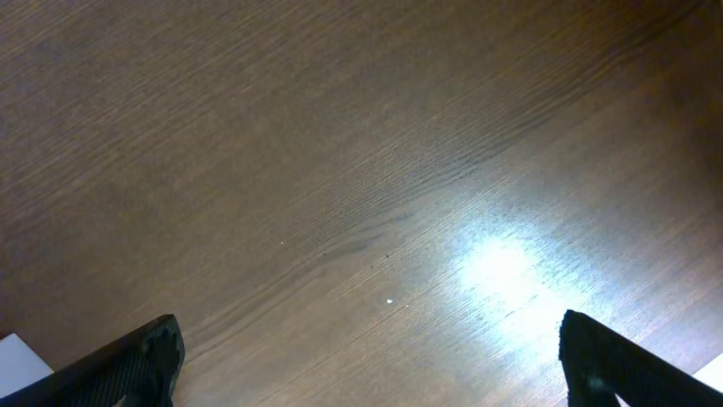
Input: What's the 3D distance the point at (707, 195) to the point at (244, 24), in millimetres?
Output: Around 505 mm.
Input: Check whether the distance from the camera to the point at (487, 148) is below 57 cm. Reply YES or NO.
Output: YES.
